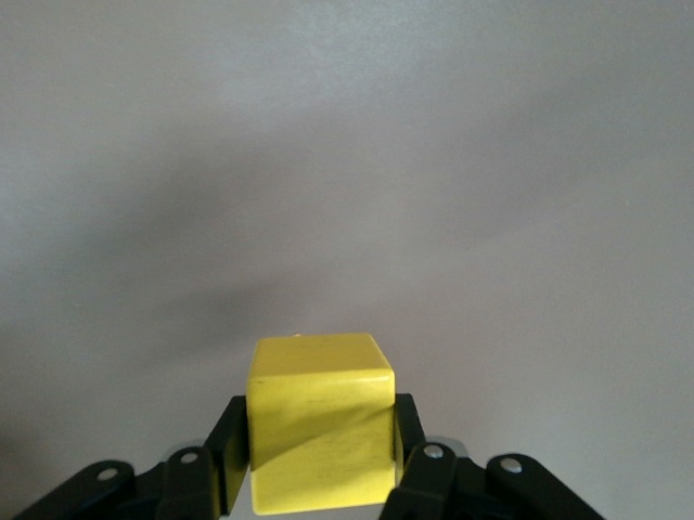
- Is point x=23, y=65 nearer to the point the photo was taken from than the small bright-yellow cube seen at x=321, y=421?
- No
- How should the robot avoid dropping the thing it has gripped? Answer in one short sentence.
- Keep both fingers pressed against its sides until it rests on a surface.
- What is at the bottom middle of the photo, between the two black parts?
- A yellow block
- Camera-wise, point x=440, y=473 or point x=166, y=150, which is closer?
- Point x=440, y=473
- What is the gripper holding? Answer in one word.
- Block
